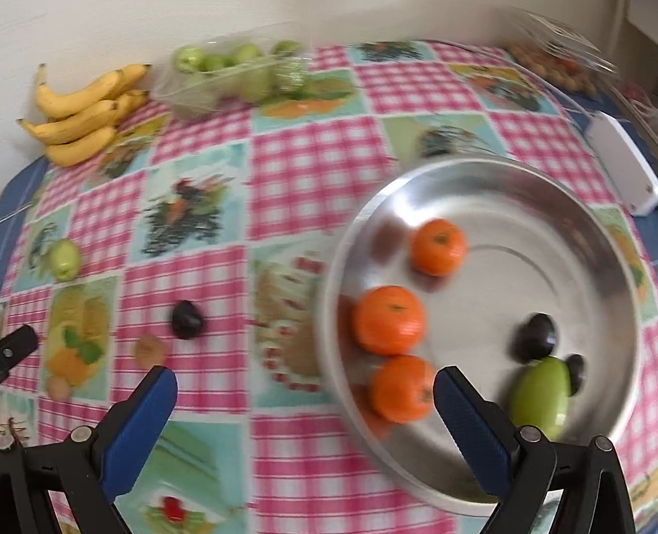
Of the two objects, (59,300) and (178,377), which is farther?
(59,300)

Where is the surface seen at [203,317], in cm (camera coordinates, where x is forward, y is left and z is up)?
(19.7, 8.6, -3.4)

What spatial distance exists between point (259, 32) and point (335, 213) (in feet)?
1.013

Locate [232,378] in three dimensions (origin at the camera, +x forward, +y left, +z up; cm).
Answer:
(18.6, 6.2, -7.4)

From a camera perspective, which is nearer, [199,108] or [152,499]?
[152,499]

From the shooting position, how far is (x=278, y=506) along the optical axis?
0.144m

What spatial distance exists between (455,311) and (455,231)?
5.1 cm

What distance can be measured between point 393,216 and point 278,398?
14.1 cm

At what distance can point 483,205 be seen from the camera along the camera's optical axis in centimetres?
21.5

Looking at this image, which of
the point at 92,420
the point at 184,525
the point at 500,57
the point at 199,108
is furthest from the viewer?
the point at 500,57

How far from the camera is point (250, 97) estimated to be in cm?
30.0

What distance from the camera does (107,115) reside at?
300mm

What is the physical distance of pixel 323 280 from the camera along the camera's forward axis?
0.571 ft

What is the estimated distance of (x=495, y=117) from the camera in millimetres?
265

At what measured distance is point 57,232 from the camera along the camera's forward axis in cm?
27.8

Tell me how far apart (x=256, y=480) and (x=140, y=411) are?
0.123 m

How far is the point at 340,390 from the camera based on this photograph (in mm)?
146

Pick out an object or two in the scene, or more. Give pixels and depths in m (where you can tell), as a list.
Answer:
- steel plate [606,248]
- dark plum [188,319]: 0.188 m
